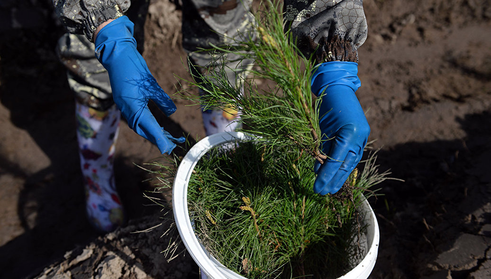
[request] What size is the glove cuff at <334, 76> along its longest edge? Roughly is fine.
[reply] Around 3 in
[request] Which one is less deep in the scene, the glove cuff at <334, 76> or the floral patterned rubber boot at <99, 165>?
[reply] The glove cuff
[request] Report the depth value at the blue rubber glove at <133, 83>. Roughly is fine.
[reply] Around 25 in
